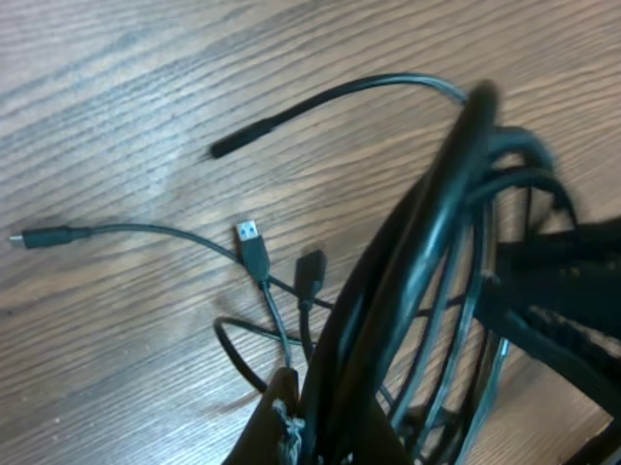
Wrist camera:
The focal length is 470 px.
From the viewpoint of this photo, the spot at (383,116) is 359 mm away.
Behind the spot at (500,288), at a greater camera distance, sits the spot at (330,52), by 191 mm.
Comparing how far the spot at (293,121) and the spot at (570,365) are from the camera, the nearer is the spot at (570,365).
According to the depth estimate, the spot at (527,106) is 414 mm from the camera.
